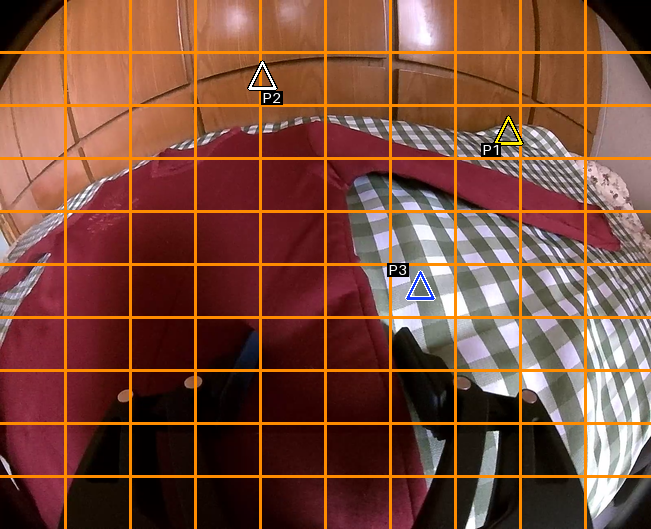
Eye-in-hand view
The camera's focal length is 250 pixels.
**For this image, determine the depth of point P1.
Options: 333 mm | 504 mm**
333 mm

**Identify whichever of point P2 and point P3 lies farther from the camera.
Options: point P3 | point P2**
point P2

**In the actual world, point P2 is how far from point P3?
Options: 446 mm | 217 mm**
446 mm

